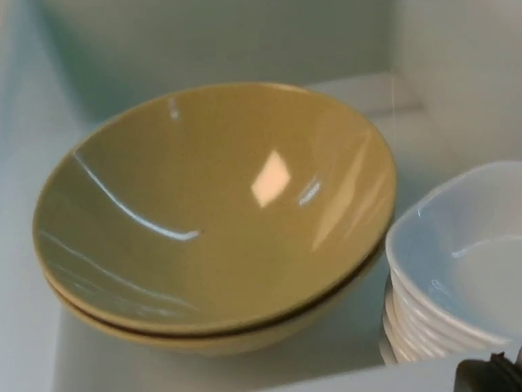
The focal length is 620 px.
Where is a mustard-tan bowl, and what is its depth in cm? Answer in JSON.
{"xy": [214, 211], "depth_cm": 45.2}
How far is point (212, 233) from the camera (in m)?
0.445
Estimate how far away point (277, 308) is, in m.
0.300
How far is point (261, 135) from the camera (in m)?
0.450
